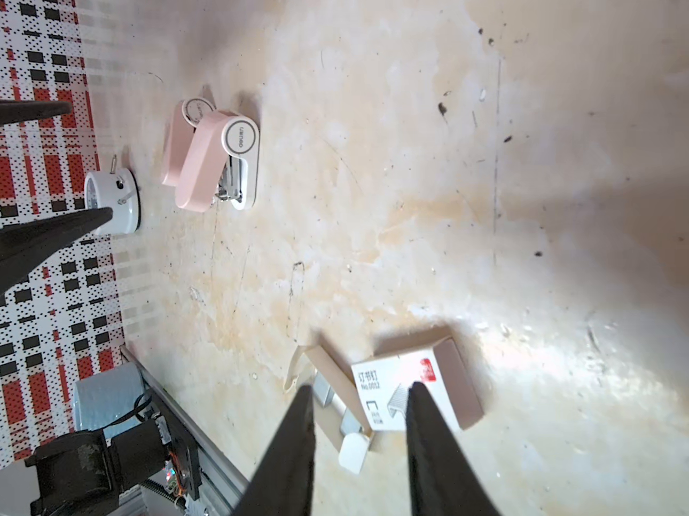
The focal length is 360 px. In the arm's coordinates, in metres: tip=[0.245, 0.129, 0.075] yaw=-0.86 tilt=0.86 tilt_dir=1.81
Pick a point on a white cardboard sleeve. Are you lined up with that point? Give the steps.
White cardboard sleeve: pixel (430, 364)
Spot straight below the gripper: (477, 325)
Gap right in the image ≈ -0.012 m
Gap up in the image ≈ -0.014 m
Image right, in the arm's axes = (cos(yaw), sin(yaw)) = (cos(-0.86), sin(-0.86)) = (0.652, -0.758)
Image up, in the arm's axes = (-sin(yaw), cos(yaw)) = (0.758, 0.652)
Move = gap right · image right + gap up · image up = -0.012 · (0.652, -0.758) + (-0.014) · (0.758, 0.652) = (-0.018, 0.000) m
New position = tip + move = (0.245, 0.129) + (-0.018, 0.000) = (0.227, 0.129) m
Length of the move = √((-0.018)² + 0.000²) = 0.018 m
Lined up (within 0.02 m)? 0.018 < 0.02, so yes
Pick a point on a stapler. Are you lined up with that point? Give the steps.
Stapler: pixel (209, 166)
Spot straight below the gripper: (477, 325)
Gap right in the image ≈ -0.167 m
Gap up in the image ≈ 0.058 m
Image right, in the arm's axes = (cos(yaw), sin(yaw)) = (cos(-0.86), sin(-0.86)) = (0.652, -0.758)
Image up, in the arm's axes = (-sin(yaw), cos(yaw)) = (0.758, 0.652)
Move = gap right · image right + gap up · image up = -0.167 · (0.652, -0.758) + 0.058 · (0.758, 0.652) = (-0.065, 0.164) m
New position = tip + move = (0.245, 0.129) + (-0.065, 0.164) = (0.180, 0.293) m
Length of the move = √((-0.065)² + 0.164²) = 0.176 m
Lined up (within 0.02 m)? 0.176 ≥ 0.02, so no
